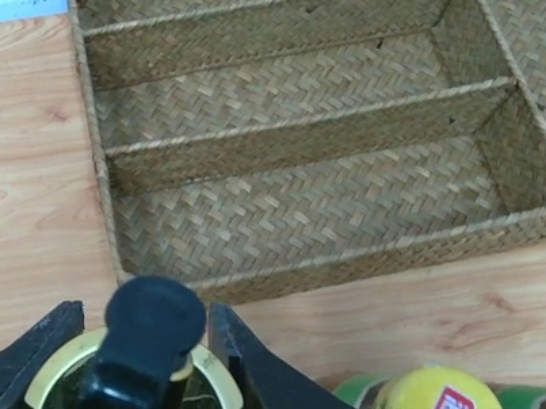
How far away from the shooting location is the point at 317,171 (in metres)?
0.40

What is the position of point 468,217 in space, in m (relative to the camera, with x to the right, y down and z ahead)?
(0.122, 0.009, 0.400)

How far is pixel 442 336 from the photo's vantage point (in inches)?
14.40

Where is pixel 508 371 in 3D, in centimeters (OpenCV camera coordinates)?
(13.5, 9.8, 36.2)

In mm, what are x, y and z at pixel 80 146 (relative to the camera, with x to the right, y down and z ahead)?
(-131, -40, 384)

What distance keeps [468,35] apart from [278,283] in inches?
8.44

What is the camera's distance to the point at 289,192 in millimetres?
390

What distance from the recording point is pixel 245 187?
38.7 centimetres

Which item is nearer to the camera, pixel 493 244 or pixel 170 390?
pixel 170 390

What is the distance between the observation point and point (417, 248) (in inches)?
13.06

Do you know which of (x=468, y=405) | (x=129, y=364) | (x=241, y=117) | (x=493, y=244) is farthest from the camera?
(x=241, y=117)

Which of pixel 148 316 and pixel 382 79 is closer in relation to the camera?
pixel 148 316

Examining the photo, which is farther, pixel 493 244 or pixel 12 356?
pixel 493 244

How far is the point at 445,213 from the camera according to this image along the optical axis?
39.9 cm

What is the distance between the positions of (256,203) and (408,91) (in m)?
0.14

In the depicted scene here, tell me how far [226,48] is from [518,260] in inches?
9.12

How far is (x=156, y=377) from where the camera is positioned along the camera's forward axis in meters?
0.08

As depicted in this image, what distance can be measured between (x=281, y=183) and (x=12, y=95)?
0.20 m

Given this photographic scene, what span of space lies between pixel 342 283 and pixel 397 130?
0.338 ft

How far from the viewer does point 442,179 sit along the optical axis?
40.8 cm

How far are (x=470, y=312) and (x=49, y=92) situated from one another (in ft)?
1.02

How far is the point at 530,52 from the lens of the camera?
45.7cm

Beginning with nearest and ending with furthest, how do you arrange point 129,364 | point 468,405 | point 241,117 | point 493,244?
point 129,364 → point 468,405 → point 493,244 → point 241,117
